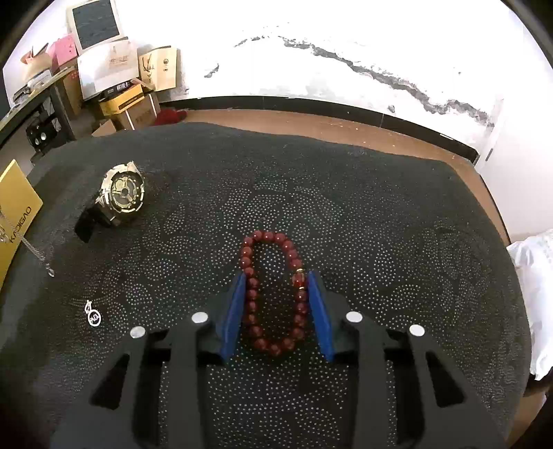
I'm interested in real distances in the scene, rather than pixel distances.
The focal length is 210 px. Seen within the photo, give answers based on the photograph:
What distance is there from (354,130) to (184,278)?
1275 mm

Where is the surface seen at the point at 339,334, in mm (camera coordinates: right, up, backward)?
(23, -41, -71)

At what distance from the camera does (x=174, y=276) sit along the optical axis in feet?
0.434

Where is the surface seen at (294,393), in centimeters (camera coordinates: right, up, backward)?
(0.9, -9.0, -8.9)

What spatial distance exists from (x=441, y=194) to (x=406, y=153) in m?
1.072

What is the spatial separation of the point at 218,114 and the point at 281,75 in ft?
1.703

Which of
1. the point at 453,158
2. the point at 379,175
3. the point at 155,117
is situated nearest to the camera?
the point at 379,175

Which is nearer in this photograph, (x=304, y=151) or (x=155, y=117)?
(x=304, y=151)

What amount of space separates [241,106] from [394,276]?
59.80 inches

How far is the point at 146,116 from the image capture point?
1.133 meters

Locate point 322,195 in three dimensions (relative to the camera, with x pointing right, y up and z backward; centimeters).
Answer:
(3.8, 2.6, -17.5)

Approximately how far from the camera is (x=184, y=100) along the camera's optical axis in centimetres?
133.4

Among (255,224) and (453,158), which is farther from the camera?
(453,158)

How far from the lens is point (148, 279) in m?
0.130

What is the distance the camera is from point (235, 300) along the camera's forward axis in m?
0.093

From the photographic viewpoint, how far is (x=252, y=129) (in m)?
1.139

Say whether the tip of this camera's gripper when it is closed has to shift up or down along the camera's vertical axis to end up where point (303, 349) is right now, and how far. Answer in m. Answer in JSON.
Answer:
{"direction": "down", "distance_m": 0.032}

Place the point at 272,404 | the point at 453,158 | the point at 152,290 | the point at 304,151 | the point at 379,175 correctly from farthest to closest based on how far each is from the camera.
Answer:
the point at 453,158 → the point at 304,151 → the point at 379,175 → the point at 152,290 → the point at 272,404

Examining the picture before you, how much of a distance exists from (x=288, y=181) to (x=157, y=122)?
4.922ft

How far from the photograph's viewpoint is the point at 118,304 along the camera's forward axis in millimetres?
116

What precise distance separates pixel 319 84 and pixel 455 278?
1329 mm

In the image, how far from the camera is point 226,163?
205 millimetres

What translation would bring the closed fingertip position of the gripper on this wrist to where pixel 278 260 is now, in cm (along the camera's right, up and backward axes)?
(0.0, 1.5, -1.0)

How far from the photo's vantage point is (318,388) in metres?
0.090

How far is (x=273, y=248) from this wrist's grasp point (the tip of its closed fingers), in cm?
2.7

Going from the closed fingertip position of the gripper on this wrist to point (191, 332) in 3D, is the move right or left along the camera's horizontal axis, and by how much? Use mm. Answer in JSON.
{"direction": "left", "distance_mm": 34}
